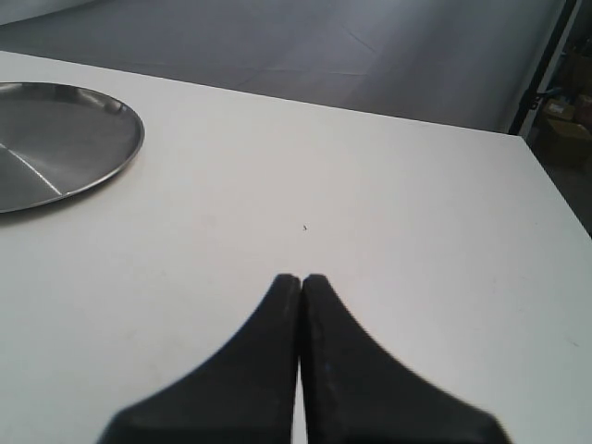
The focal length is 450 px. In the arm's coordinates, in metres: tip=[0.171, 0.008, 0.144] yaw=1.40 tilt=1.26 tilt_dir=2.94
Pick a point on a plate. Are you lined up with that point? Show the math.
Plate: pixel (55, 139)
Going straight down, the gripper lands: below the image
Error right in the image ≈ -0.223 m
Error up in the image ≈ 0.336 m
Image right, in the arm's axes = (cos(yaw), sin(yaw)) = (cos(1.40), sin(1.40)) = (0.170, 0.985)
Image up, in the arm's axes = (-sin(yaw), cos(yaw)) = (-0.985, 0.170)
Move = error right · image right + error up · image up = -0.223 · (0.170, 0.985) + 0.336 · (-0.985, 0.170) = (-0.369, -0.163) m
New position = tip + move = (0.171, 0.008) + (-0.369, -0.163) = (-0.198, -0.155) m
Length of the move = √((-0.369)² + (-0.163)²) = 0.403 m
Lined up (within 0.02 m)? 0.403 ≥ 0.02, so no
